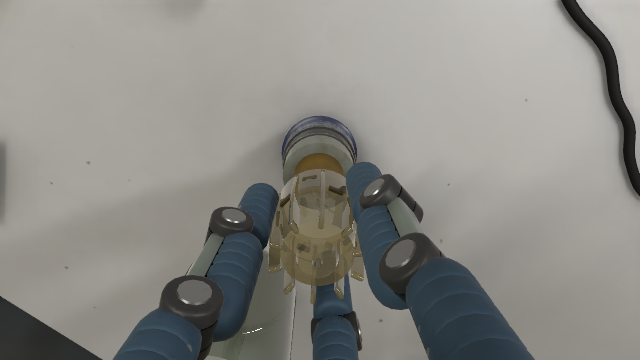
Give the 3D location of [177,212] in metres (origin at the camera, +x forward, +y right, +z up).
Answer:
(0.274, -0.100, -0.023)

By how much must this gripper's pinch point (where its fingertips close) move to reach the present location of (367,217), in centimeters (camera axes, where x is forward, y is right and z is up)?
(-4.4, 1.5, 0.9)

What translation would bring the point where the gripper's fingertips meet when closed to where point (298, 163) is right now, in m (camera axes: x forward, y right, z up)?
(0.045, -0.011, 0.029)

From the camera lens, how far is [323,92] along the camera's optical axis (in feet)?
0.80

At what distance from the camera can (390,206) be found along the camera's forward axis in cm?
12.2

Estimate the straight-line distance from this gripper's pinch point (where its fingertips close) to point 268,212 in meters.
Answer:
0.03

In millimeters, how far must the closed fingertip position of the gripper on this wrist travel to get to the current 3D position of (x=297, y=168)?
52

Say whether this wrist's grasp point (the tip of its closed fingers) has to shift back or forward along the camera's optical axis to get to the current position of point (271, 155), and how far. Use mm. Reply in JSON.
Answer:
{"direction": "forward", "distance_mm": 93}

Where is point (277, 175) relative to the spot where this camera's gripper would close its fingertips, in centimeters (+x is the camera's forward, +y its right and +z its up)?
(9.8, -2.8, 2.3)

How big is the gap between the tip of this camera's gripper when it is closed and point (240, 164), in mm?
113

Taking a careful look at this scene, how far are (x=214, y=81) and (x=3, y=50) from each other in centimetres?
12.7

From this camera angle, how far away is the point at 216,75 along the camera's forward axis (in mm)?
240

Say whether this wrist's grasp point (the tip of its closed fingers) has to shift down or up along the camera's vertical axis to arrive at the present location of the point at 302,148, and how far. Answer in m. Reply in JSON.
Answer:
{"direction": "up", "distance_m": 0.037}

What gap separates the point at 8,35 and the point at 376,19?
21.8 centimetres

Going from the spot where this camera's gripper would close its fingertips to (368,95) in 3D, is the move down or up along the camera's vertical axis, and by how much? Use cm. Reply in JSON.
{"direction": "up", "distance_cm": 7.3}

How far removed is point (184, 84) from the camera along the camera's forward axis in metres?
0.24

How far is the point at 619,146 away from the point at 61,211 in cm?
38.0

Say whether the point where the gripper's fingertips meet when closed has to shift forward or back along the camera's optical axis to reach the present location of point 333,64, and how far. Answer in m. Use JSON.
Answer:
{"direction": "forward", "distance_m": 0.071}

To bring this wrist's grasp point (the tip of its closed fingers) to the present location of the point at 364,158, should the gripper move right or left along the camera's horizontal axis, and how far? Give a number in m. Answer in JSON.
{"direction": "right", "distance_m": 0.030}

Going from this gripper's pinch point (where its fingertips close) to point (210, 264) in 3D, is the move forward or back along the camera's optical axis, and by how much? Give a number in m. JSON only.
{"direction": "back", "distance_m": 0.052}
